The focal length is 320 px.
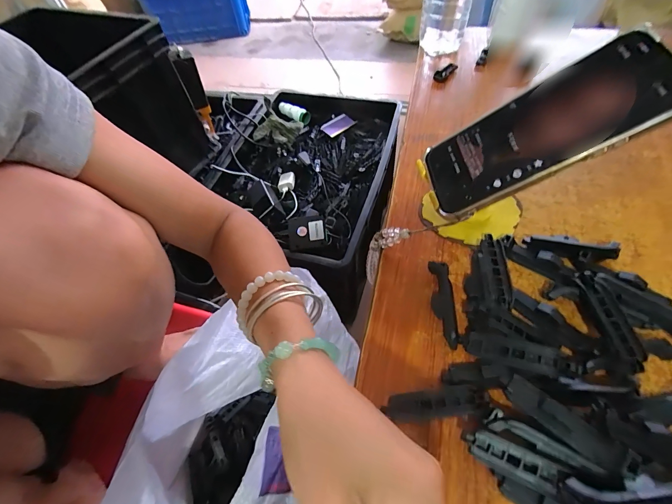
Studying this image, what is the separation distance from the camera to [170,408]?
1.147ft

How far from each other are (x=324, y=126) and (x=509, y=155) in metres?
0.809

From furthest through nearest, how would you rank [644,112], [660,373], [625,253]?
1. [625,253]
2. [660,373]
3. [644,112]

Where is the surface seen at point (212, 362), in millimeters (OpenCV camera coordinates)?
(-144, 129, 374)

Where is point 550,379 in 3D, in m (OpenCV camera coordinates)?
(0.150, 0.089, 0.224)

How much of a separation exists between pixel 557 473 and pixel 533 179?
7.51 inches

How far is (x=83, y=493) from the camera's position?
34.8cm

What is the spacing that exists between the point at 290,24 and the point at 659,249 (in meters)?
2.357

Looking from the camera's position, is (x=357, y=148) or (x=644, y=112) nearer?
(x=644, y=112)

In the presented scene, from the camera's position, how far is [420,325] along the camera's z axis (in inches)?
10.53

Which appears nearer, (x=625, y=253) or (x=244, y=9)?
(x=625, y=253)

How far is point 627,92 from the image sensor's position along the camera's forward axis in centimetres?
21.5

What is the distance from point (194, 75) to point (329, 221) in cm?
53.4

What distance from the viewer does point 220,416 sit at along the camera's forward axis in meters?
0.460

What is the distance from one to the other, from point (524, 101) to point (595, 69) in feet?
0.152

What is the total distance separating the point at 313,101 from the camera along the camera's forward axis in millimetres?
1012

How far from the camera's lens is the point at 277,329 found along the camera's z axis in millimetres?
215

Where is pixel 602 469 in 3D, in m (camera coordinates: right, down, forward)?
(0.158, 0.129, 0.191)

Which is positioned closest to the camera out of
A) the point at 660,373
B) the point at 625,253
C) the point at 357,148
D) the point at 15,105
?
the point at 15,105

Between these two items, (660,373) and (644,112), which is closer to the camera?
(644,112)

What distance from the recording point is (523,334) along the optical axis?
9.47 inches

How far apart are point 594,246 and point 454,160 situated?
142 millimetres

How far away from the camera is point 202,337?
36.6 centimetres
